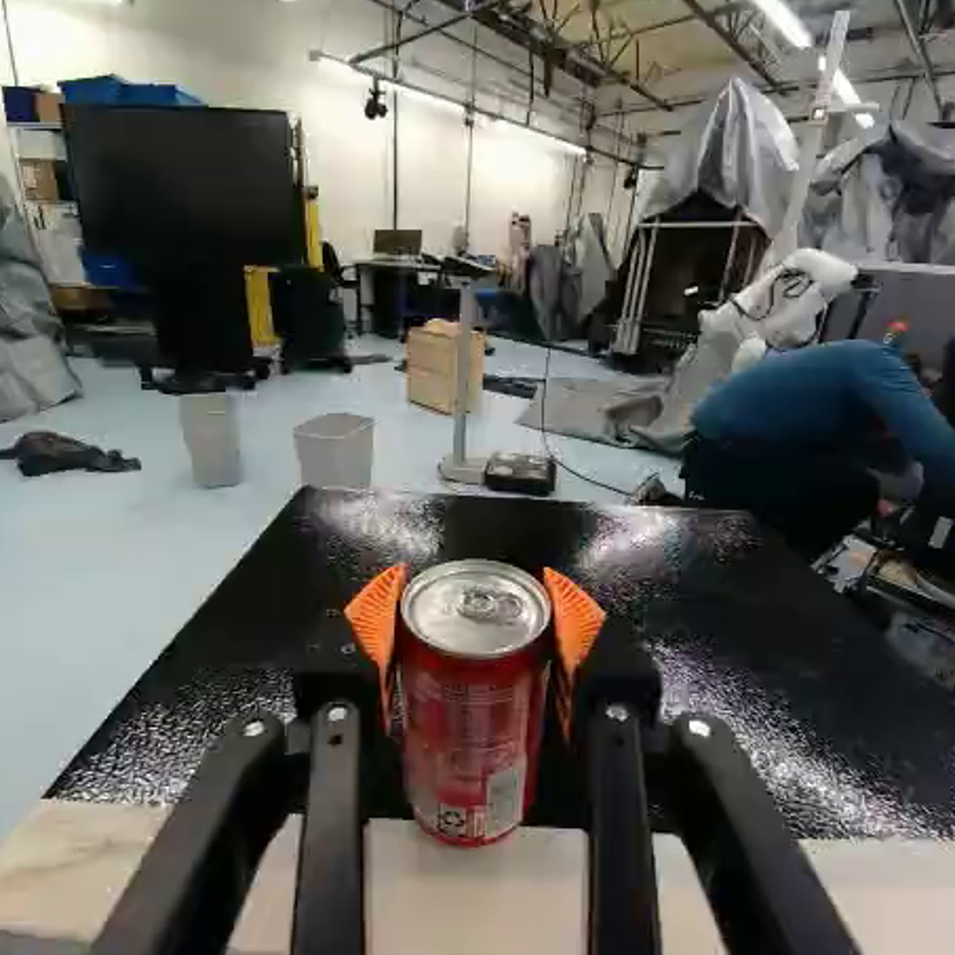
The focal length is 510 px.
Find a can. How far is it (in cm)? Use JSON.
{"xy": [473, 614], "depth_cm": 18.8}
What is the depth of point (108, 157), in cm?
318.4
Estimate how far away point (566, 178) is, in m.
8.77
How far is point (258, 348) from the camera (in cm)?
481.3
